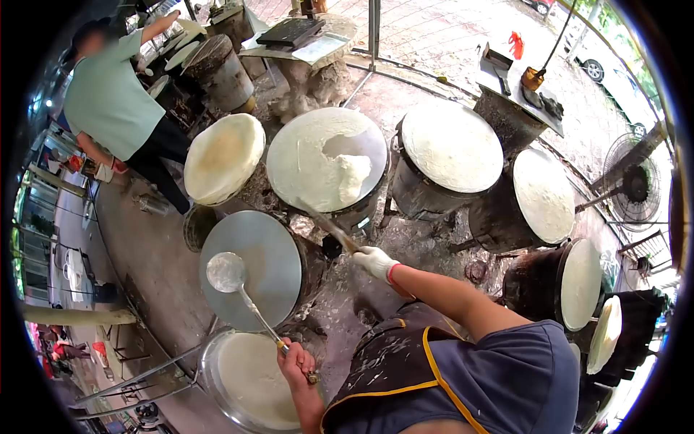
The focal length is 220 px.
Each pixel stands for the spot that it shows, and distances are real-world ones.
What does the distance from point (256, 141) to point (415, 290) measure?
69.1 cm

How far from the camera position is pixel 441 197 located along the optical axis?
2.660 feet

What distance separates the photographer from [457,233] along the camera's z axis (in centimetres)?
144.4

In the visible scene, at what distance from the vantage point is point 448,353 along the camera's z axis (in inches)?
9.55

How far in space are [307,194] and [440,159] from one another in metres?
0.442

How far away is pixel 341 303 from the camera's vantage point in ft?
4.510

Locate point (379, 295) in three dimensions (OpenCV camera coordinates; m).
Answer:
(0.198, 0.480, 1.356)

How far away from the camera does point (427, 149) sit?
677 mm

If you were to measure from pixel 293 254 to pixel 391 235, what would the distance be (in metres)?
0.931

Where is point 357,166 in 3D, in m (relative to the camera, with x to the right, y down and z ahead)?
(0.026, -0.161, 0.656)

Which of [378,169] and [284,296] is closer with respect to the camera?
[284,296]

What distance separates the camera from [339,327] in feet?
4.433

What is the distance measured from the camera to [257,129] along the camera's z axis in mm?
723

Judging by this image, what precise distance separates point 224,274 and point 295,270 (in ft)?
0.722

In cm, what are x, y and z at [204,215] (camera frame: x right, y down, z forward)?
(-90.5, -3.1, 117.8)

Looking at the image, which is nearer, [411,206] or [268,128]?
[411,206]

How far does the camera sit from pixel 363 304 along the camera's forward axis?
137.2 cm

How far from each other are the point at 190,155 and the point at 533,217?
1.376 metres

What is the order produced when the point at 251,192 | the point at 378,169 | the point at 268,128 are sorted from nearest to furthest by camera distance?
the point at 378,169 → the point at 251,192 → the point at 268,128

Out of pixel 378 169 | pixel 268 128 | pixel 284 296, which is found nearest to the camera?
pixel 284 296

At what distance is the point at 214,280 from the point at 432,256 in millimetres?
1308

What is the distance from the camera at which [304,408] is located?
1.031 feet

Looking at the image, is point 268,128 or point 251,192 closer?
point 251,192
